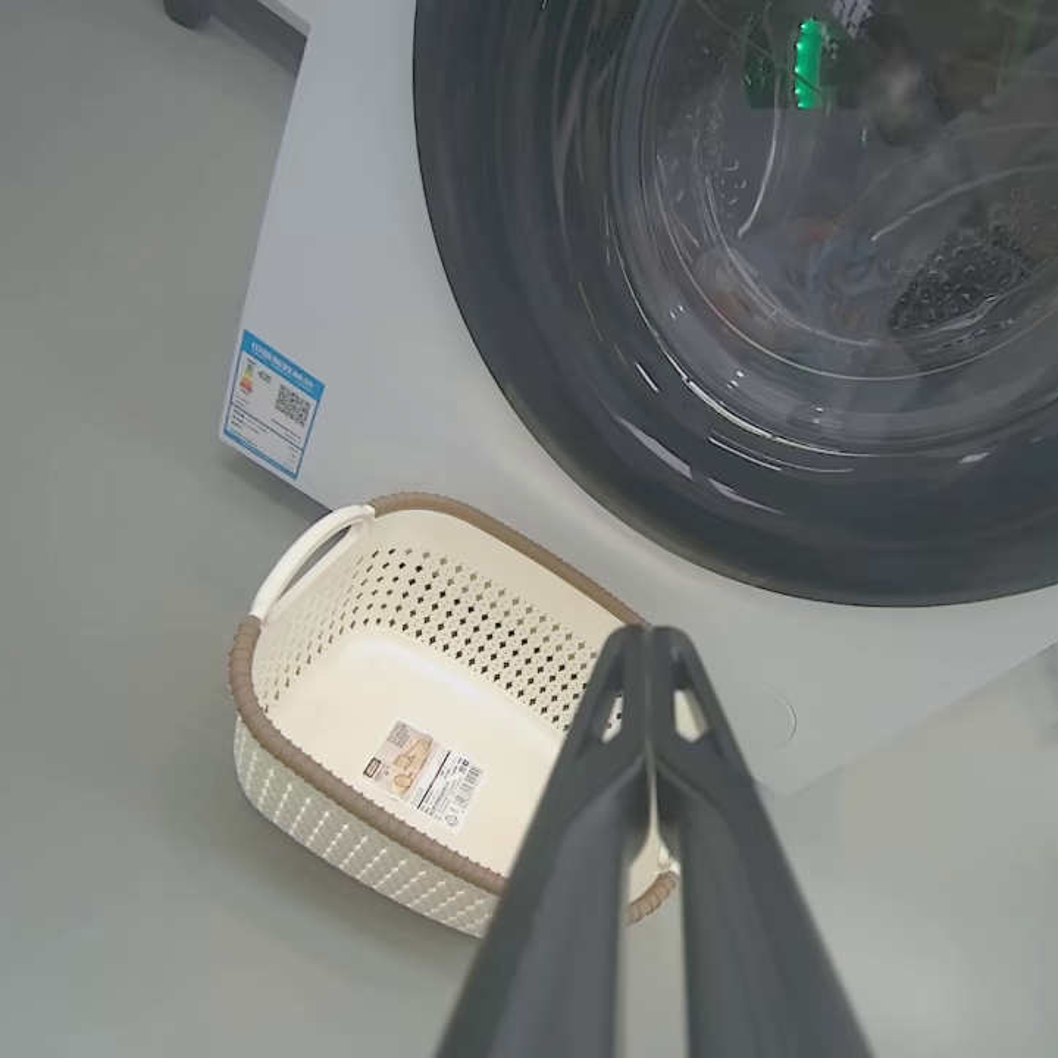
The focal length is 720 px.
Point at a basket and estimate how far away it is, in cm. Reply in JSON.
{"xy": [415, 659], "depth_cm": 52.6}
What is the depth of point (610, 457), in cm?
43.2
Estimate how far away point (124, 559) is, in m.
0.43
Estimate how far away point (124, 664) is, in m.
0.41
